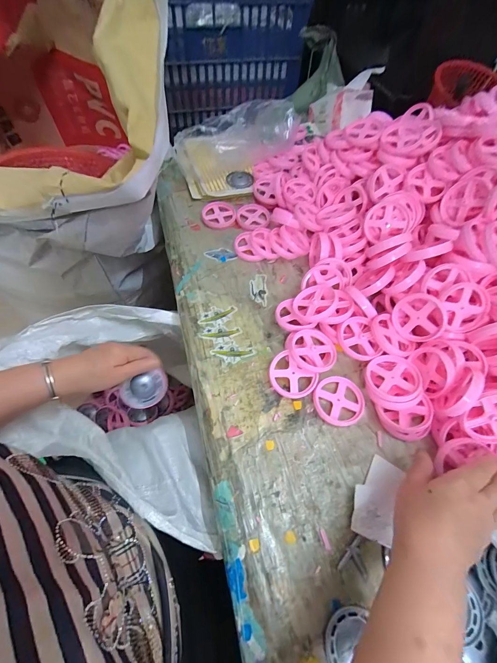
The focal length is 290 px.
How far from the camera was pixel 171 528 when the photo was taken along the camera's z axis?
1.012 ft

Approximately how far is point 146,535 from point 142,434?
0.139 metres

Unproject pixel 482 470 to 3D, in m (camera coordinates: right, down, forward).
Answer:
(0.227, 0.135, 0.279)

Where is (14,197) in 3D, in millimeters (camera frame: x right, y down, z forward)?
(-322, -184, 396)

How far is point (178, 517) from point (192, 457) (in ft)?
0.250

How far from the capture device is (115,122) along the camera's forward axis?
3.047ft

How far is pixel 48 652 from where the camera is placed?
162mm

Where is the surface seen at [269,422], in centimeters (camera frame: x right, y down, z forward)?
(2.7, 11.6, 36.7)

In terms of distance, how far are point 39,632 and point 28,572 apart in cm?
3.1

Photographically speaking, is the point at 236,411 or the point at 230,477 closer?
the point at 230,477

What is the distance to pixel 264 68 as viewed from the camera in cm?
106.3

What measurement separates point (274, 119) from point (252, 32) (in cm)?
65.0

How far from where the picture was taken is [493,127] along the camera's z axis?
44.4 centimetres

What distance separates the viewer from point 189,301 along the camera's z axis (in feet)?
1.509

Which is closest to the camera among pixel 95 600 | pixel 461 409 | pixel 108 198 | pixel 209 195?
pixel 95 600

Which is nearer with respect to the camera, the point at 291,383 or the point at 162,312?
the point at 291,383

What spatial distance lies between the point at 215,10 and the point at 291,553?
1.437 m

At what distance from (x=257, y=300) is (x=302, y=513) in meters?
0.297

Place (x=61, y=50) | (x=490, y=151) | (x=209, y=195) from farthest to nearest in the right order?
(x=61, y=50) > (x=209, y=195) > (x=490, y=151)

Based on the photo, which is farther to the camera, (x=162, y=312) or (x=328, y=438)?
(x=162, y=312)

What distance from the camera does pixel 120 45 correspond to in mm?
502

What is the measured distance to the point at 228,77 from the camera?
1.022 meters

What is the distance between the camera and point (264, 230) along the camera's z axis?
0.532 meters
